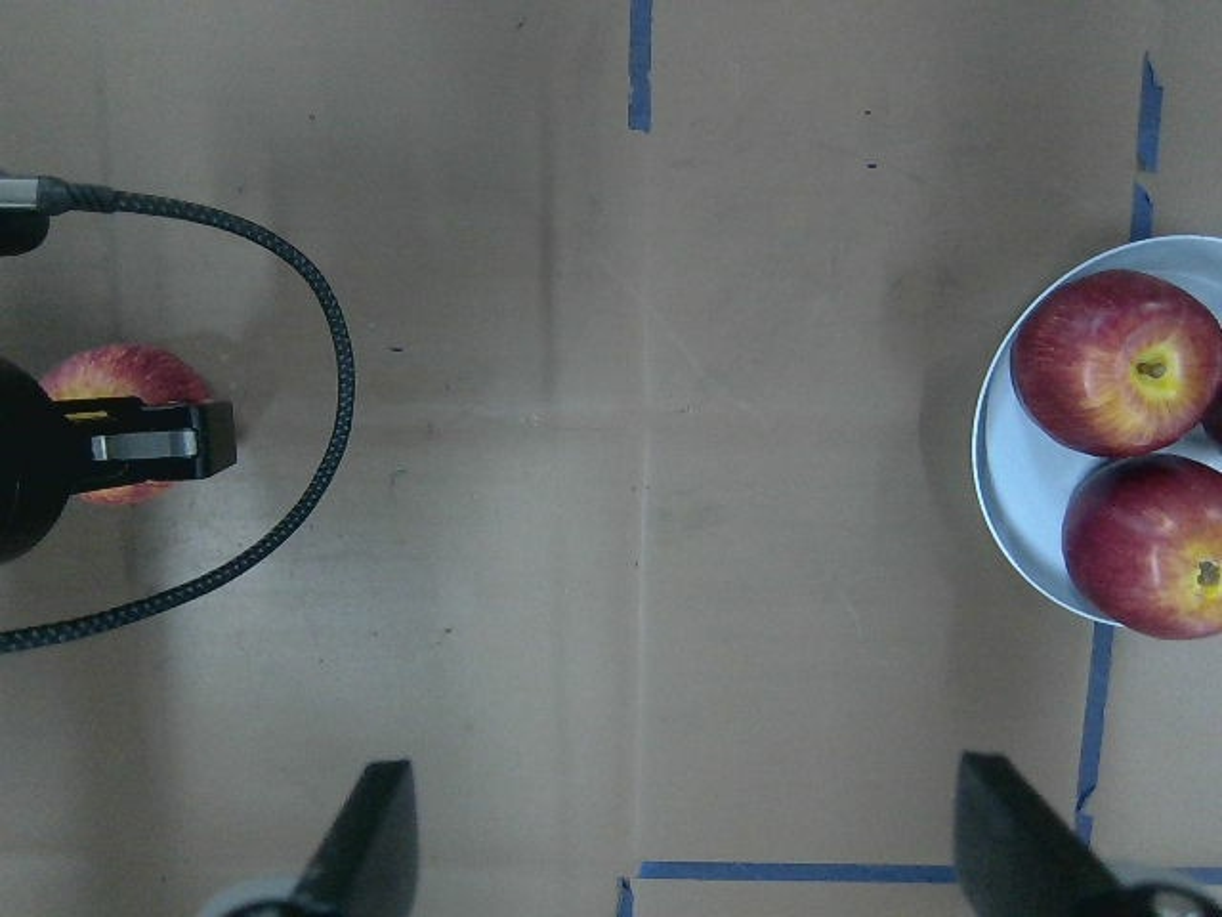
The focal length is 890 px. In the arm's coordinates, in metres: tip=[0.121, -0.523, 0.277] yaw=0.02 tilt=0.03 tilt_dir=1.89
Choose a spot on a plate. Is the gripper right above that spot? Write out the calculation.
Plate: pixel (1024, 472)
Where the gripper would land: (646, 531)
Error right in the image ≈ 0.179 m
Error up in the image ≈ 0.026 m
Image right, in the arm's axes = (cos(yaw), sin(yaw)) = (cos(0.02), sin(0.02)) = (1.000, 0.020)
Image up, in the arm's axes = (-sin(yaw), cos(yaw)) = (-0.020, 1.000)
Move = error right × image right + error up × image up = 0.179 × (1.000, 0.020) + 0.026 × (-0.020, 1.000) = (0.178, 0.030) m
New position = tip + move = (0.121, -0.523) + (0.178, 0.030) = (0.299, -0.493) m
Length of the move = √(0.178² + 0.030²) = 0.181 m
Lined up (within 0.02 m)? 0.181 ≥ 0.02, so no
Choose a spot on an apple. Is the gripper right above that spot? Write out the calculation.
Apple: pixel (1117, 354)
Where the gripper would land: (646, 531)
Error right in the image ≈ 0.188 m
Error up in the image ≈ 0.079 m
Image right, in the arm's axes = (cos(yaw), sin(yaw)) = (cos(0.02), sin(0.02)) = (1.000, 0.020)
Image up, in the arm's axes = (-sin(yaw), cos(yaw)) = (-0.020, 1.000)
Move = error right × image right + error up × image up = 0.188 × (1.000, 0.020) + 0.079 × (-0.020, 1.000) = (0.186, 0.083) m
New position = tip + move = (0.121, -0.523) + (0.186, 0.083) = (0.307, -0.440) m
Length of the move = √(0.186² + 0.083²) = 0.204 m
Lined up (within 0.02 m)? 0.204 ≥ 0.02, so no
